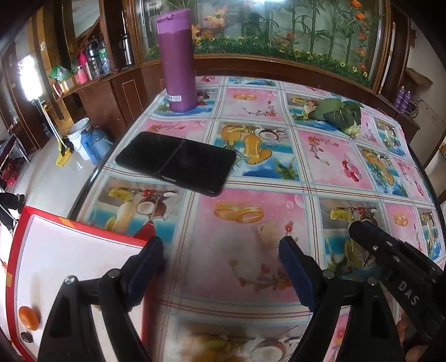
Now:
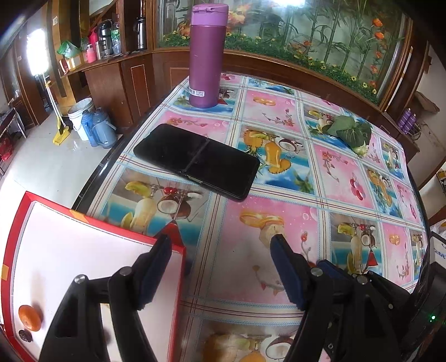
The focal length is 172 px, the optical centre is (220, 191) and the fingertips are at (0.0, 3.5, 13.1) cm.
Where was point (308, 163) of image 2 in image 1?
[292, 149]
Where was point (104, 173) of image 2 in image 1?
[91, 184]
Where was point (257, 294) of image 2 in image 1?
[236, 292]
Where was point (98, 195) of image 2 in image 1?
[85, 203]
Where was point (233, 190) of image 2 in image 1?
[206, 185]
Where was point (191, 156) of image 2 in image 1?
[165, 158]
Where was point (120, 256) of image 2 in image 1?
[103, 256]
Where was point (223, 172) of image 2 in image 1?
[197, 169]
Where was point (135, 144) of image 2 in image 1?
[117, 154]
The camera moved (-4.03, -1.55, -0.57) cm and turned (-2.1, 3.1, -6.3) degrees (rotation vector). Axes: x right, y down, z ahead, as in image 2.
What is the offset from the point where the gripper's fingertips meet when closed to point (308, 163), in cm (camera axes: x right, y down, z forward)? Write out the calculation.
In image 1: (292, 149)
Lens distortion: too large to triangulate
Depth ≈ 25.8 cm
Right of the camera ≈ 14.9 cm
Down from the camera ≈ -4.8 cm
From the fingertips = (right, down, depth) - fingertips = (14.9, -4.8, 25.8) - (0.0, 3.5, 13.1) = (14.9, -8.3, 12.7) cm
Would closing now pinch that exact spot? no
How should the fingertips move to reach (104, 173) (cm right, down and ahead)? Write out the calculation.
In image 1: (91, 184)
Lens distortion: too large to triangulate
Depth ≈ 19.8 cm
Right of the camera ≈ -16.1 cm
Down from the camera ≈ -2.6 cm
From the fingertips = (right, down, depth) - fingertips = (-16.1, -2.6, 19.8) - (0.0, 3.5, 13.1) = (-16.1, -6.1, 6.7) cm
Would closing now pinch that exact spot? no
